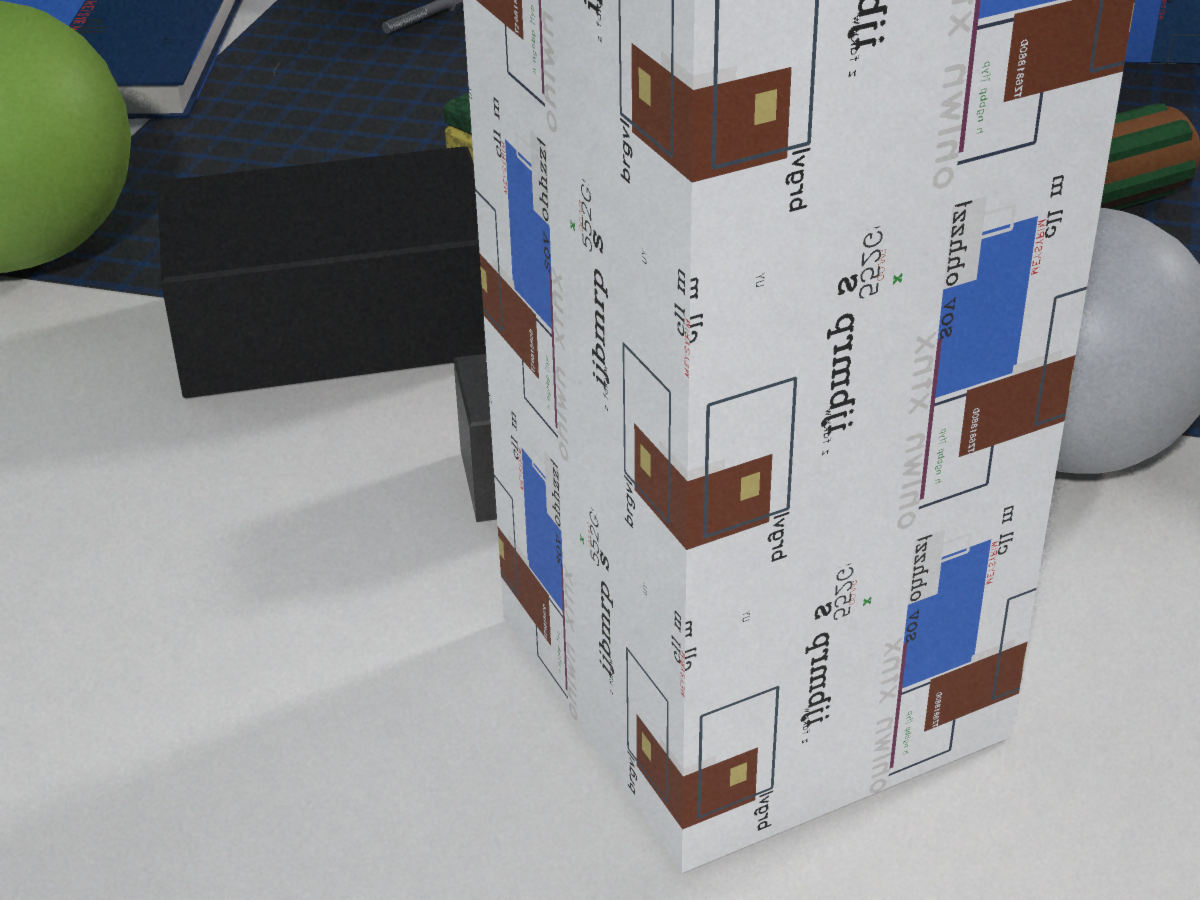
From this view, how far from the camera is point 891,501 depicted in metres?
0.275

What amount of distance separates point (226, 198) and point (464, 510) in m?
0.106

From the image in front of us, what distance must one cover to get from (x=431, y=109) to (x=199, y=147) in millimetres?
71

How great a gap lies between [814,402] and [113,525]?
18.7cm

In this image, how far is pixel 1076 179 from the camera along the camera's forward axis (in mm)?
256

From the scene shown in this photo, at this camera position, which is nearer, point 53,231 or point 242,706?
point 242,706

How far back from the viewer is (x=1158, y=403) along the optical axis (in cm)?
35.8

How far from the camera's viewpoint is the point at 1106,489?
15.22 inches

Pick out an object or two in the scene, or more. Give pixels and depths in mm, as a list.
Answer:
- bolt [420, 14]: 595 mm

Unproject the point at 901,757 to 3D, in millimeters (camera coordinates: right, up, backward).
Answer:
(53, -54, -314)

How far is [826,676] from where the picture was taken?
0.956ft

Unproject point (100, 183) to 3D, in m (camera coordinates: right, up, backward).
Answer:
(-0.126, 0.067, -0.450)

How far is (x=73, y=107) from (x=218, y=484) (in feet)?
0.366

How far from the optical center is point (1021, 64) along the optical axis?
0.786 ft

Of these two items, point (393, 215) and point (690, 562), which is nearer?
point (690, 562)

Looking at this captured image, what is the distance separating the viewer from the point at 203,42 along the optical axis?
561 mm

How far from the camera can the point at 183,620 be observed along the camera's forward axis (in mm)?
357

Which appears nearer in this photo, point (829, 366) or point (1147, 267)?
point (829, 366)
